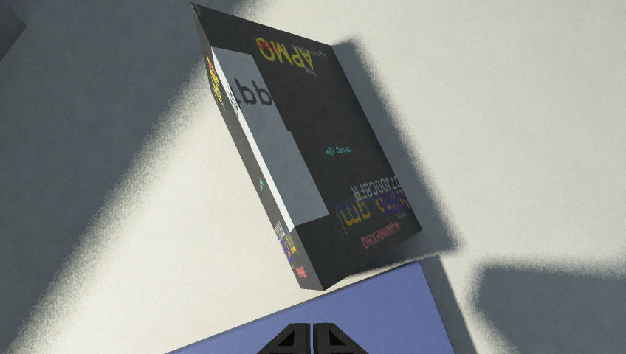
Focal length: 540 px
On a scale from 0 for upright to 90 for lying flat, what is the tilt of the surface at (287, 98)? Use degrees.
about 37 deg
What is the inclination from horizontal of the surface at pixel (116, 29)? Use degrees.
about 0 deg
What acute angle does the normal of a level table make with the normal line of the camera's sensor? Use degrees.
about 13 deg
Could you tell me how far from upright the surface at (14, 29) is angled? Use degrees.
about 0 deg
